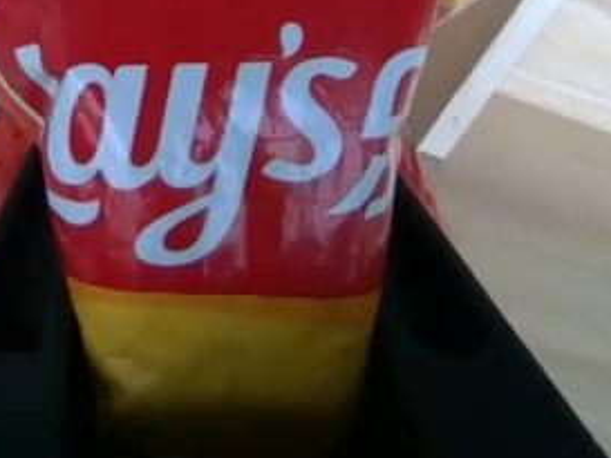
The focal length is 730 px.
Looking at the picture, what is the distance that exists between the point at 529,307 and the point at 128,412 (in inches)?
11.98

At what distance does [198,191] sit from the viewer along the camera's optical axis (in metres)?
0.071

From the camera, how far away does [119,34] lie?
6.4 cm

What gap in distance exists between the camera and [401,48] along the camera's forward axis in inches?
2.82

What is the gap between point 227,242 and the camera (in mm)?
73

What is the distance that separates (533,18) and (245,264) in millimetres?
345

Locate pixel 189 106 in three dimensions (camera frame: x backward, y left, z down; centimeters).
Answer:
(-6.8, 1.1, -1.2)

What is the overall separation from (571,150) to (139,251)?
1.442 ft

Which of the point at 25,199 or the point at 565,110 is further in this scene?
the point at 565,110

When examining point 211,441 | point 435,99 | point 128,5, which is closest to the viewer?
point 128,5

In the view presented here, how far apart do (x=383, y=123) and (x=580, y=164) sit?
422 millimetres

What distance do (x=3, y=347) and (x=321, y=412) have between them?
36 millimetres

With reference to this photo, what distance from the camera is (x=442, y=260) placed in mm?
92

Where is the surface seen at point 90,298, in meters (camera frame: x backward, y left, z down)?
(-0.075, 0.023, 0.007)

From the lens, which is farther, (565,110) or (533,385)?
(565,110)

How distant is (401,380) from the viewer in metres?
0.078

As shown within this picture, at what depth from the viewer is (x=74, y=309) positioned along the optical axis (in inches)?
3.09

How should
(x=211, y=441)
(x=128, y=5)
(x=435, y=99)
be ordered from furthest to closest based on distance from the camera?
1. (x=435, y=99)
2. (x=211, y=441)
3. (x=128, y=5)

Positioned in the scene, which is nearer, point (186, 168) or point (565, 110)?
point (186, 168)

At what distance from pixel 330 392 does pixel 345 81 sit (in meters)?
0.035

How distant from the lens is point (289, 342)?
0.263 feet

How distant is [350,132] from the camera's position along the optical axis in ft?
0.239

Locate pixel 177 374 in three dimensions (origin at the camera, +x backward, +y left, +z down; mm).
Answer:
(-79, 14, 16)
